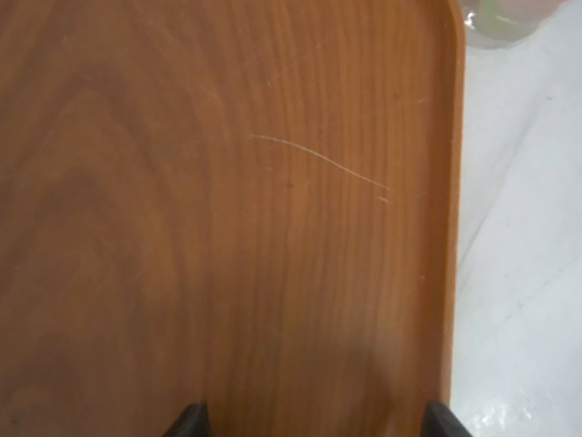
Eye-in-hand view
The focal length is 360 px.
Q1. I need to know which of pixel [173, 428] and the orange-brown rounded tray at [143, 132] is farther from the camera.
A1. It's the orange-brown rounded tray at [143, 132].

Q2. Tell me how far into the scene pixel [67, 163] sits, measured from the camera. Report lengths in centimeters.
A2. It's 10.3 cm away.

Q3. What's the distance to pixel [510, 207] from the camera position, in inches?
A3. The depth is 4.6 in.

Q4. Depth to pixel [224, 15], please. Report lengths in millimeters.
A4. About 111 mm from the camera.

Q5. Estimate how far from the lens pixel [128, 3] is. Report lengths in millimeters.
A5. It's roughly 109 mm from the lens.

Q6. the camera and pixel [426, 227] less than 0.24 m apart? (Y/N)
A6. Y.

